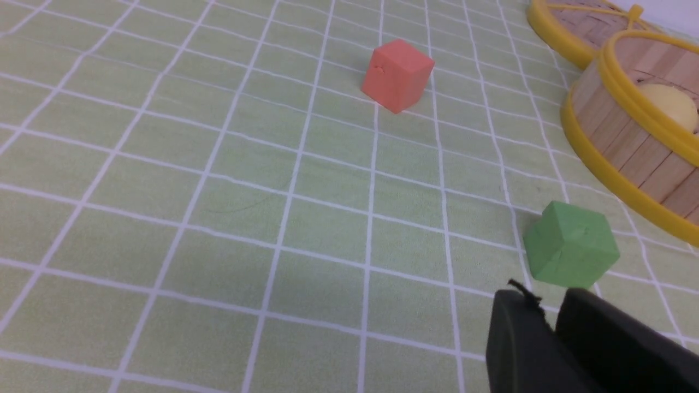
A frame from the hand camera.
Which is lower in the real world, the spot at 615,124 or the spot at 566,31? The spot at 566,31.
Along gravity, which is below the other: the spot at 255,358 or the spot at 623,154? The spot at 255,358.
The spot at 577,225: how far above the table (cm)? Roughly 3.5cm.
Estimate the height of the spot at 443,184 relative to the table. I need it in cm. Roughly 0.0cm.
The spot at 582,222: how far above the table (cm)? Roughly 3.5cm.
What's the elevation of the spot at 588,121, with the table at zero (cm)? Roughly 2.3cm.
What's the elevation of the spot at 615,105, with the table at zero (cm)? Roughly 5.0cm.
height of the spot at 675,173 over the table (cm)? Roughly 4.0cm.
